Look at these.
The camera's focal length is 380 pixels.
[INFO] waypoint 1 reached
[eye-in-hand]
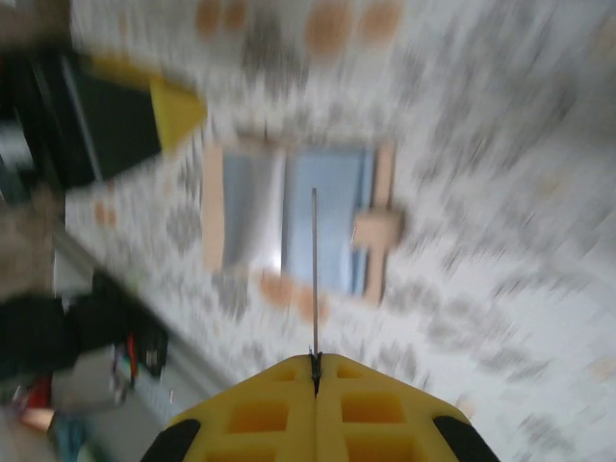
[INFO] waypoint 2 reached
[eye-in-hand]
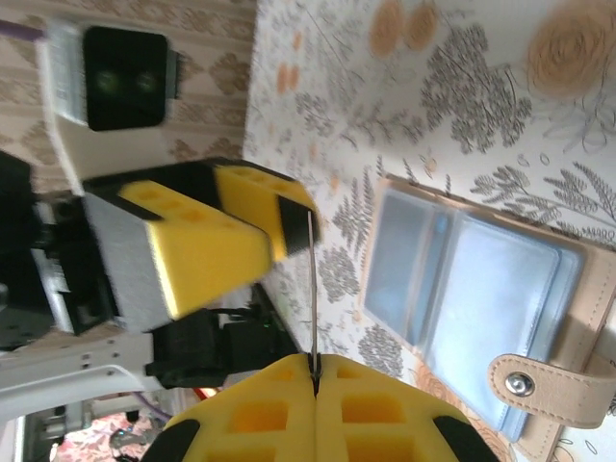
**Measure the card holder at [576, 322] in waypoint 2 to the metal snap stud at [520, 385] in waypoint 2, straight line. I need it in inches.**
1.4 inches

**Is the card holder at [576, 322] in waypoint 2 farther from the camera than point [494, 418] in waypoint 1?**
no

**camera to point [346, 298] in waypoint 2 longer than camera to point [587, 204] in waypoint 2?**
yes

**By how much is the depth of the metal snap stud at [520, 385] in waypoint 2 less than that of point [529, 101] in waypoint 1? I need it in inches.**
1.4 inches

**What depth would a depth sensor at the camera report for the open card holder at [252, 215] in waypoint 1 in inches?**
11.8 inches

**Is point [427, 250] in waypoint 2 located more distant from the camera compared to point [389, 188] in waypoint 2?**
no

